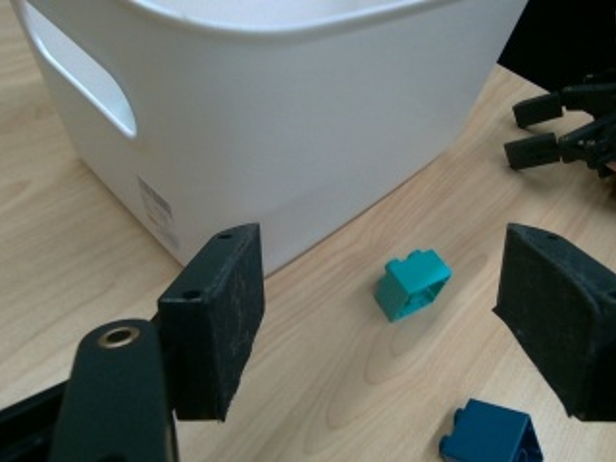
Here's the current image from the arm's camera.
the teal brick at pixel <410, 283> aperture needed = 4.4 cm
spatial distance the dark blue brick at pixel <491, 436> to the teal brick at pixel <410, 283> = 7.7 cm
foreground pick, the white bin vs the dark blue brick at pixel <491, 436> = the white bin
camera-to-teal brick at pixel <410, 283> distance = 21.7 cm
